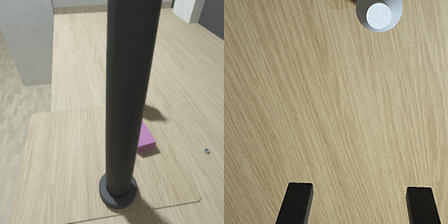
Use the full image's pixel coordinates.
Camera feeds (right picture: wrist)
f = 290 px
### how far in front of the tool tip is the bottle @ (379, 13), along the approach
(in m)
0.269 metres

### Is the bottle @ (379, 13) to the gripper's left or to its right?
Right

